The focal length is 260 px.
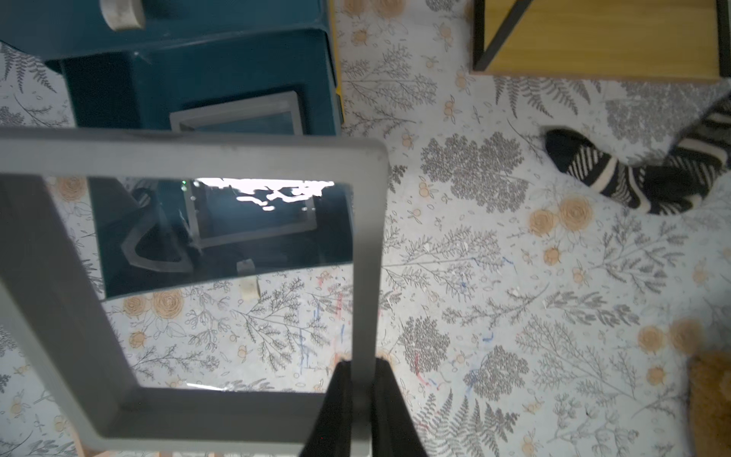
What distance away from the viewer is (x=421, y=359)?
302 millimetres

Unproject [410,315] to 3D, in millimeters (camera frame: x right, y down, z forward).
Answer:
(58, 96, 303)

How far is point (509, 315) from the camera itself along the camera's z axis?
0.30 meters

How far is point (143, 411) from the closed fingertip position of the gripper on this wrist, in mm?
96

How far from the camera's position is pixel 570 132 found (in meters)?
0.29

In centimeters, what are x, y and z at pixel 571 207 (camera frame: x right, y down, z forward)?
(24.9, -2.3, 30.3)

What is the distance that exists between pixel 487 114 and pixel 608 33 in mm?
163

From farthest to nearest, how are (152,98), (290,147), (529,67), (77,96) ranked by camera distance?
(529,67), (152,98), (77,96), (290,147)

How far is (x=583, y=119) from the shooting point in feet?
1.00

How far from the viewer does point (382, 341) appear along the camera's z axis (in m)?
0.30

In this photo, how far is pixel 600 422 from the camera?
298 mm

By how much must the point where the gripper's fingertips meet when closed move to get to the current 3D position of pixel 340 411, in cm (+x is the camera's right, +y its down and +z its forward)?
(-0.6, -0.5, -2.7)

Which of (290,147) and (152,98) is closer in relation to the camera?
(290,147)

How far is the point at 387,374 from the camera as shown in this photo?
8.4cm

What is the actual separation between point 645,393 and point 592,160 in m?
0.26

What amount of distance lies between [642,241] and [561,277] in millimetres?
105

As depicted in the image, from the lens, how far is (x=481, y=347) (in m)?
0.30

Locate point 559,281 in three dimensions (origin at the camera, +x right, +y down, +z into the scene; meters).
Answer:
(0.234, 0.059, 0.302)

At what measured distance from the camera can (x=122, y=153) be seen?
0.210 feet

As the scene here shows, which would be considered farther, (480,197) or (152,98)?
(480,197)

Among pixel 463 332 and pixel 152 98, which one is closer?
pixel 152 98

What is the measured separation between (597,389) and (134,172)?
1.477ft

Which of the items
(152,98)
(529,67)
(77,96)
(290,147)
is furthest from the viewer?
(529,67)

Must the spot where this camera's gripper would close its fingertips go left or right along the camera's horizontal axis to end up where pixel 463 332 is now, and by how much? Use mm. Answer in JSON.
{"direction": "right", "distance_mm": 120}

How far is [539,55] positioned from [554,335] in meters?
0.31

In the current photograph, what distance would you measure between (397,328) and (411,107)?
24.7 centimetres

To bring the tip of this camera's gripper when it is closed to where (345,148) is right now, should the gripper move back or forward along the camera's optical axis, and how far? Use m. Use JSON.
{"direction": "back", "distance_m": 0.031}
